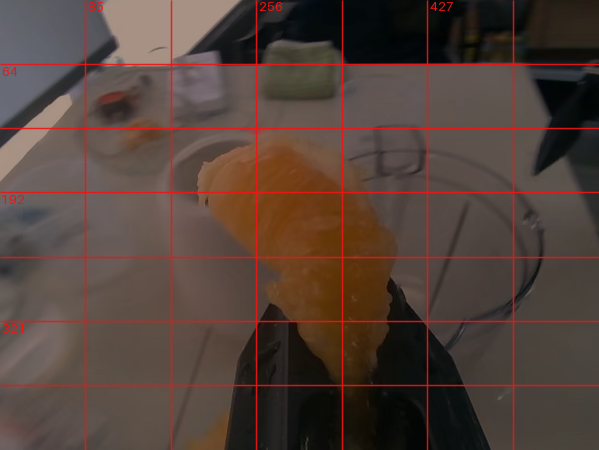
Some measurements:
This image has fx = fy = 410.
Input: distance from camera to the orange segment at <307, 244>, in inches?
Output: 2.6
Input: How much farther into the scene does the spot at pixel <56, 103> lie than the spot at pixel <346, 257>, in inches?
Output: 30.0
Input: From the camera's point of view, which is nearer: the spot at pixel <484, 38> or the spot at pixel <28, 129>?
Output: spot at pixel <28, 129>
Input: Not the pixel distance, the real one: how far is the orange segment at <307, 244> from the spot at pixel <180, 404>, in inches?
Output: 12.9
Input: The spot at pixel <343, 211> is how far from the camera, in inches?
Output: 2.7
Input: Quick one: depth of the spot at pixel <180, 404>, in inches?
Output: 13.4
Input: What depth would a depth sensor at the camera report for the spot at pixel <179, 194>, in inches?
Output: 11.9
